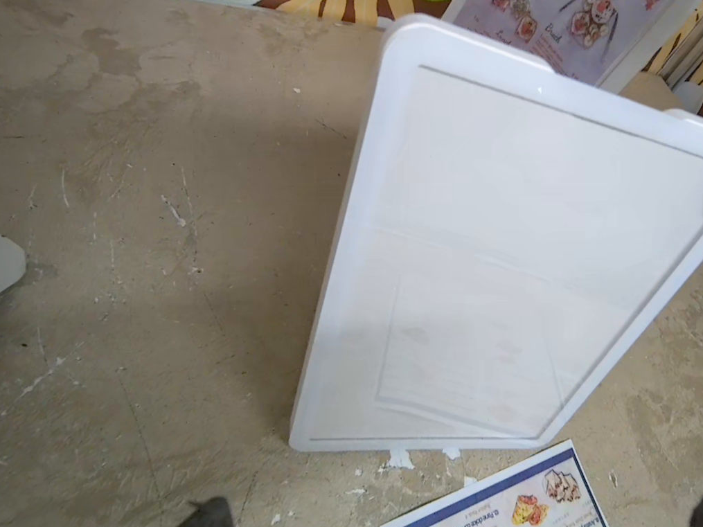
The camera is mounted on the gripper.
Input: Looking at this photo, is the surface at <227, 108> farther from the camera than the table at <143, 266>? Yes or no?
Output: Yes
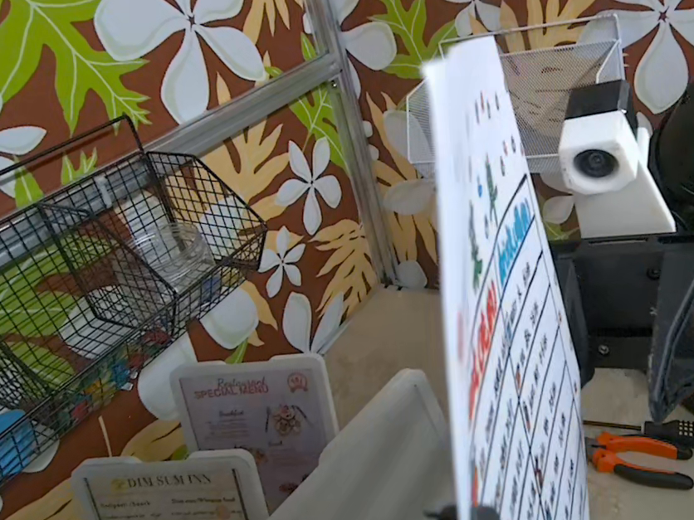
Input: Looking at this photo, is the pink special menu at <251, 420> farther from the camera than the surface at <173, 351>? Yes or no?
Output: No
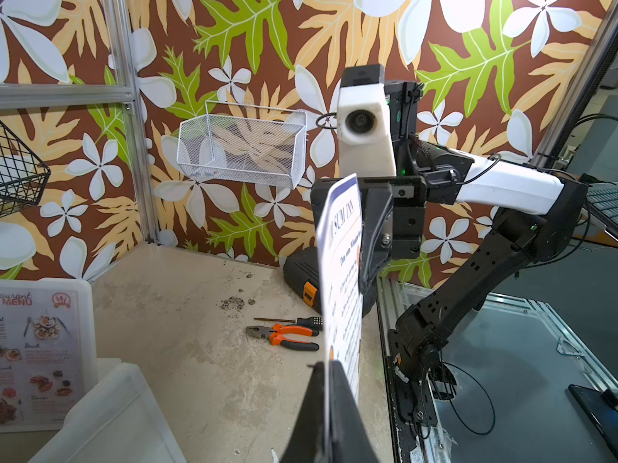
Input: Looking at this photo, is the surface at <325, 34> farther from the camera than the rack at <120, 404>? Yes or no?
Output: Yes
